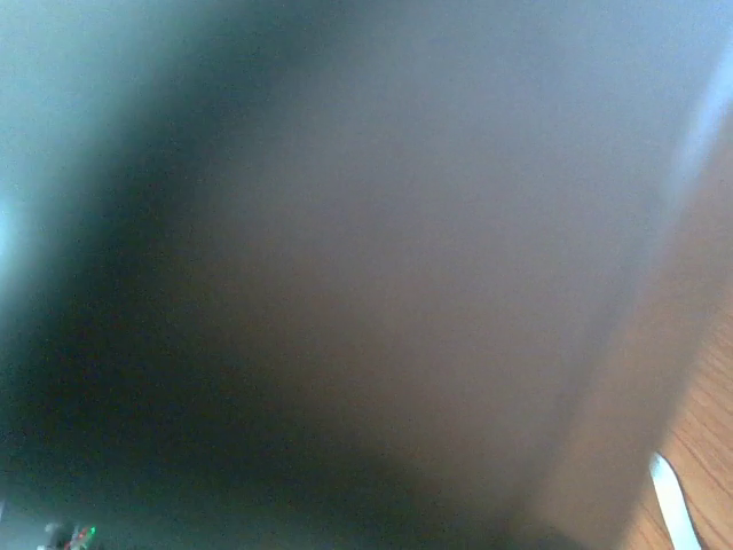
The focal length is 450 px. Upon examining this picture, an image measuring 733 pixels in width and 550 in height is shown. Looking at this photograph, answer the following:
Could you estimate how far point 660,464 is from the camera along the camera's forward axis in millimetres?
227

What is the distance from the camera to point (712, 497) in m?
0.209

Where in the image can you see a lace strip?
(671,505)

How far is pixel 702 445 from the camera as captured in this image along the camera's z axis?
0.225 meters

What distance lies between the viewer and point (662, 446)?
23.3cm
